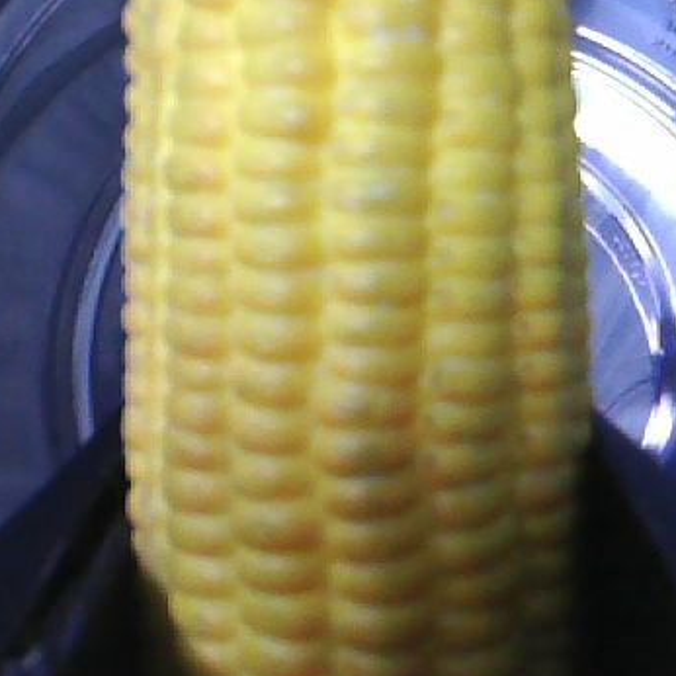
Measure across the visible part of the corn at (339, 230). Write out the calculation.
Actual span ≈ 4.2 cm
Endpoints: (127, 230), (579, 230)
Span in the image = 579 − 127 = 452 px
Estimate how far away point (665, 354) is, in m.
0.25
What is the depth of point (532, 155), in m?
0.09
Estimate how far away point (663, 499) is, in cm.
8.4
